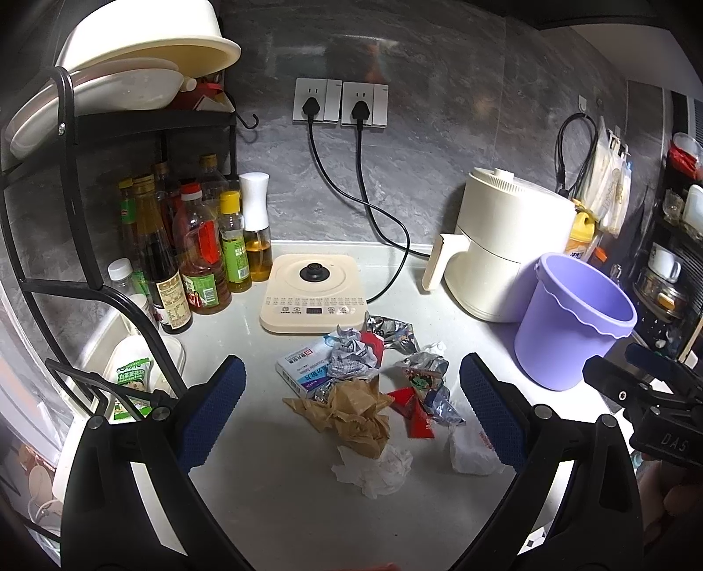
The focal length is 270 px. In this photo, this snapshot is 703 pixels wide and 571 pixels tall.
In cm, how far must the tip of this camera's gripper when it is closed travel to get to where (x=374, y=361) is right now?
19.1

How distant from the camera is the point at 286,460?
240mm

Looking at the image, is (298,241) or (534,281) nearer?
(534,281)

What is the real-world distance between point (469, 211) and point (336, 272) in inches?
11.03

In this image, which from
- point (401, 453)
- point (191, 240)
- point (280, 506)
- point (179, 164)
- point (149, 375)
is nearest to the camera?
point (280, 506)

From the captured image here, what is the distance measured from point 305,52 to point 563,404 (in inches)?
29.72

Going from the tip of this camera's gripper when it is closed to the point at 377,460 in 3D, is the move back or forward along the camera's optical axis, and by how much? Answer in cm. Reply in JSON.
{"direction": "forward", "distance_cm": 11.1}

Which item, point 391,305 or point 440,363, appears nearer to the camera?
point 440,363

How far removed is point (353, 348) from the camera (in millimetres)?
305

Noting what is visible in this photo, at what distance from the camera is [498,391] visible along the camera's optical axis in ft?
0.252

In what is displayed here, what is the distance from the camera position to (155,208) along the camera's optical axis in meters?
0.289

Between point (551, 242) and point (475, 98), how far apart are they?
1.115 ft

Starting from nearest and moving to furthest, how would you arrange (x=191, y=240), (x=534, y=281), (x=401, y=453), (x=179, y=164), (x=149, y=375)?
(x=401, y=453), (x=149, y=375), (x=191, y=240), (x=534, y=281), (x=179, y=164)

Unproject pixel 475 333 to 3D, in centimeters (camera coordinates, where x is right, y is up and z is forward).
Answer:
(22.3, -9.2, 44.3)

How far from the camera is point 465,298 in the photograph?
1.572 ft

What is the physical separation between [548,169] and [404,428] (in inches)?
27.59

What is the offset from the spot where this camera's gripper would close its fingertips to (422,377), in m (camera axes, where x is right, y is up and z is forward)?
(0.082, -0.074, 0.158)

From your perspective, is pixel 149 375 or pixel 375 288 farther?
pixel 375 288

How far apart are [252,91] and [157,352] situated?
476 millimetres

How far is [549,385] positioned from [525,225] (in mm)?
257

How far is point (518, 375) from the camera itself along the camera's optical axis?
14.00 inches

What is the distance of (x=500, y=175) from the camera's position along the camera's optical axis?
386mm

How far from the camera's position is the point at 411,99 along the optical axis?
1.423 feet

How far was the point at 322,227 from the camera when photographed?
56.9cm

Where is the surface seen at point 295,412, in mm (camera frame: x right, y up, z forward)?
(-67, -158, 296)

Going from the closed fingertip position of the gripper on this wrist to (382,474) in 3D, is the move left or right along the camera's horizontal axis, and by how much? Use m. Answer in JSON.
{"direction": "right", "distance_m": 0.033}

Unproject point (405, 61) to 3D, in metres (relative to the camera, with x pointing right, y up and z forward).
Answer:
(0.107, 0.429, 0.388)
